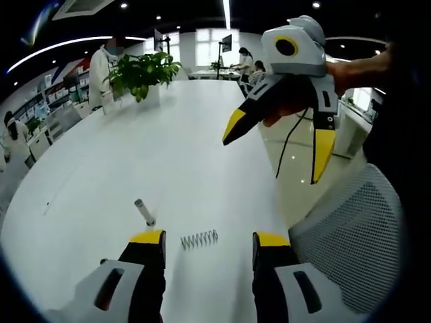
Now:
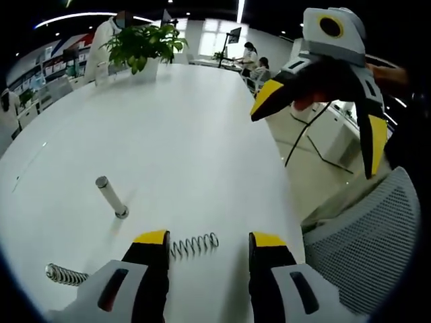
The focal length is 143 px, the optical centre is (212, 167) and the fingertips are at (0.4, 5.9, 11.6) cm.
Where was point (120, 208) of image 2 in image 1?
[150, 219]
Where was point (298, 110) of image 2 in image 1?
[267, 126]
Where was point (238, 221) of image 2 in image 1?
[239, 221]
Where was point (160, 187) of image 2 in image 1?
[177, 201]
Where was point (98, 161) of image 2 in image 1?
[121, 183]
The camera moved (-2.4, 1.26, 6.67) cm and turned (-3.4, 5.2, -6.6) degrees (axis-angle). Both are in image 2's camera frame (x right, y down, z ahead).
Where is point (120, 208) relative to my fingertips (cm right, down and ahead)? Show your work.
Same point in image 1: (150, 219)
Lens distortion: too large to triangulate
Estimated depth ≈ 12.2 cm
Right of the camera ≈ -9.5 cm
Down from the camera ≈ 4.3 cm
From the fingertips = (right, down, depth) − fingertips = (-9.5, 4.3, 12.2) − (0.4, 5.9, 11.6) = (-9.9, -1.6, 0.6) cm
Between the fingers? no
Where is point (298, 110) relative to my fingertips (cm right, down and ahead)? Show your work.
Same point in image 1: (267, 126)
Lens distortion: too large to triangulate
Estimated depth ≈ 14.0 cm
Right of the camera ≈ 10.5 cm
Down from the camera ≈ -7.0 cm
From the fingertips = (right, down, depth) − fingertips = (10.5, -7.0, 14.0) − (0.4, 5.9, 11.6) = (10.1, -12.9, 2.4) cm
Between the fingers? no
